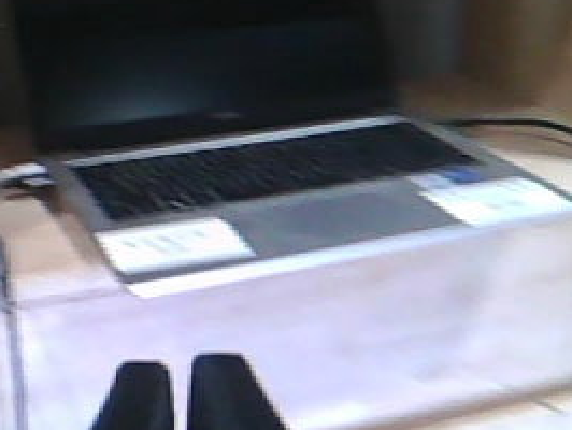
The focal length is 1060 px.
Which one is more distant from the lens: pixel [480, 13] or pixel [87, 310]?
The farther one is pixel [480, 13].

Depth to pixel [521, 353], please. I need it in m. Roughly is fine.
I'd say 0.80 m.

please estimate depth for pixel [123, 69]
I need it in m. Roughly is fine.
Estimated at 0.80 m.

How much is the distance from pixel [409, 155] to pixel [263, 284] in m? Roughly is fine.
I'd say 0.17 m.

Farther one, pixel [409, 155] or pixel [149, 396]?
Looks like pixel [409, 155].

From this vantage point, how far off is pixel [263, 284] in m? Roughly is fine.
Roughly 0.69 m.

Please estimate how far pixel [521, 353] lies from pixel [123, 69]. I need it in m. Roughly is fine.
It comes to 0.36 m.

